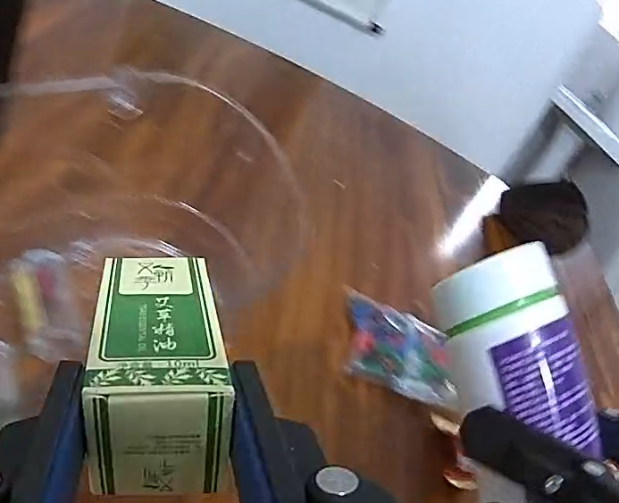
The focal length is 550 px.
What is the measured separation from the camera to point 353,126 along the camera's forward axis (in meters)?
0.70

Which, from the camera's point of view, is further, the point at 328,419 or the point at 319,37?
the point at 319,37

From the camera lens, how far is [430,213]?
63.3 centimetres

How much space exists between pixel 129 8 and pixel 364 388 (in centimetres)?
57.2

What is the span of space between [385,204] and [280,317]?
250mm

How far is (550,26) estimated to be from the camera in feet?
5.02

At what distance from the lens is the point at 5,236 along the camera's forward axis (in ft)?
0.99

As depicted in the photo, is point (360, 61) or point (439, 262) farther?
point (360, 61)

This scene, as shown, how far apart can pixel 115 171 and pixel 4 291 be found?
155 mm

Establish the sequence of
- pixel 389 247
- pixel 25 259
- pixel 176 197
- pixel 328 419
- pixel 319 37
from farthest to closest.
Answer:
pixel 319 37 → pixel 389 247 → pixel 176 197 → pixel 328 419 → pixel 25 259

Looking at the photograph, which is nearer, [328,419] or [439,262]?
[328,419]

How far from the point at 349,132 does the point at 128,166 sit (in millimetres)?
343

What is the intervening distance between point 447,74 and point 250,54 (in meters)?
1.09

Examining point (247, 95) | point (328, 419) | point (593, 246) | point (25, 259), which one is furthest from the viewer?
point (593, 246)

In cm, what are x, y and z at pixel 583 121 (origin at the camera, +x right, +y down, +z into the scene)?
(134.7, -57.5, 234.5)

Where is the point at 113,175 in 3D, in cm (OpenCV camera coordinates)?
(-14.8, -5.8, 39.7)

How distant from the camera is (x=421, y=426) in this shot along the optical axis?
380 mm

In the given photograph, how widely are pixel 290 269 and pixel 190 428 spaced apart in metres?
0.33

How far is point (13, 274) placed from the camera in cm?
28.6

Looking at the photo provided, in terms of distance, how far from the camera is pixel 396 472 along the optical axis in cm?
33.8

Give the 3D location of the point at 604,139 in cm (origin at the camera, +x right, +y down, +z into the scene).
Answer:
(143.5, -48.8, 230.5)

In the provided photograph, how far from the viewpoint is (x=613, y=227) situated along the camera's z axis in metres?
2.22

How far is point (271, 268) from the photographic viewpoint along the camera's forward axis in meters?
0.42
